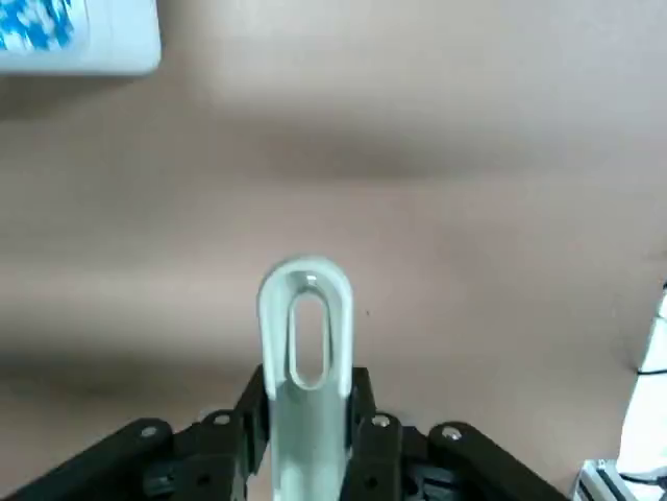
Would you say the surface at (x=315, y=169) lies more than 20 cm from where the camera is?
Answer:
yep
Would you say the surface at (x=540, y=305) lies more than 19 cm from where the camera is?
Answer:
yep
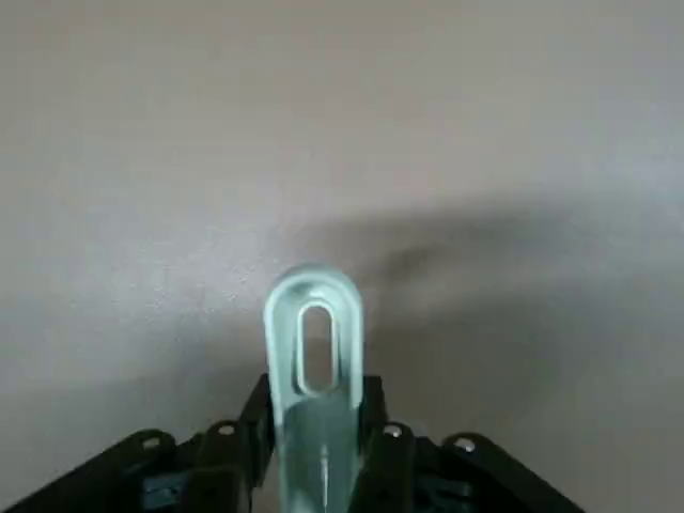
Would you say the surface at (x=462, y=247) lies more than 30 cm from where the camera is?
Answer:
nope
Would you say the surface at (x=150, y=110) lies more than 50 cm from where the camera is?
Answer:
nope
